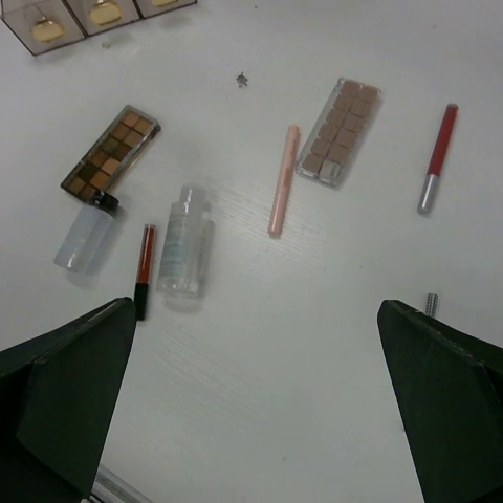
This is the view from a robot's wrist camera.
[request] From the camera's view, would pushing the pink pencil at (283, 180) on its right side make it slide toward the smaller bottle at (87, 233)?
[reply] yes
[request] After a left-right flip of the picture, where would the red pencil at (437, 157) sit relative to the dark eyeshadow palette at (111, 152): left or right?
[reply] left
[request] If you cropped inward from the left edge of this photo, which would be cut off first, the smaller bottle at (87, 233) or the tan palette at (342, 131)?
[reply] the smaller bottle
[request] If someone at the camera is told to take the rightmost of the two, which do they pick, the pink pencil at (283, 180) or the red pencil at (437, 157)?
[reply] the red pencil
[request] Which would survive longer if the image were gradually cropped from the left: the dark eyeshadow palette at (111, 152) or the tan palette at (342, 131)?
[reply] the tan palette
